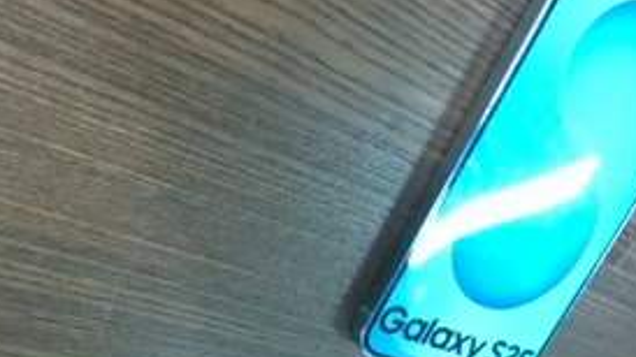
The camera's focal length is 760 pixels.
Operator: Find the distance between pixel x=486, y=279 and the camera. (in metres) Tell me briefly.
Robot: Maybe 0.219 m.
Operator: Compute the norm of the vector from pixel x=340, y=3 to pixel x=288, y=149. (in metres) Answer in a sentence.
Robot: That's roughly 0.036 m.
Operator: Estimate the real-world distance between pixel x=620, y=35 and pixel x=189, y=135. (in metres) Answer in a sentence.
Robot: It comes to 0.118 m.
